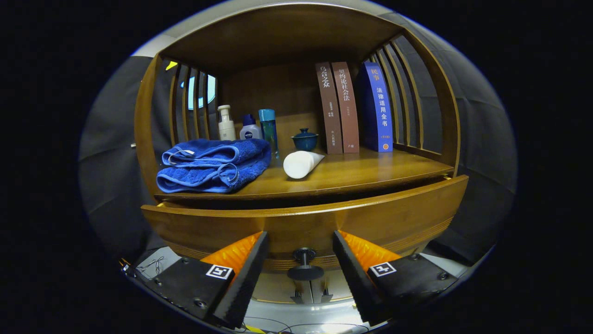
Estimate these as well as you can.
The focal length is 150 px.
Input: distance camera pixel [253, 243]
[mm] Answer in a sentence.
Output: From where the picture was taken, pixel [253, 243] is about 111 millimetres away.
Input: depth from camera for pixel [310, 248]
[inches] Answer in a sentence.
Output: Pixel [310, 248] lies at roughly 5.2 inches from the camera.
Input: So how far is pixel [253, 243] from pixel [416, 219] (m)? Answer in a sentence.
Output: Measured point to point, pixel [253, 243] and pixel [416, 219] are 0.173 metres apart.
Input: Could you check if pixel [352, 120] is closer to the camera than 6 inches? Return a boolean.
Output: false
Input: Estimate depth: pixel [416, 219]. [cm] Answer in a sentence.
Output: The camera is separated from pixel [416, 219] by 12.8 centimetres.
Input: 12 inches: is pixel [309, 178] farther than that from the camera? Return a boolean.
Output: false
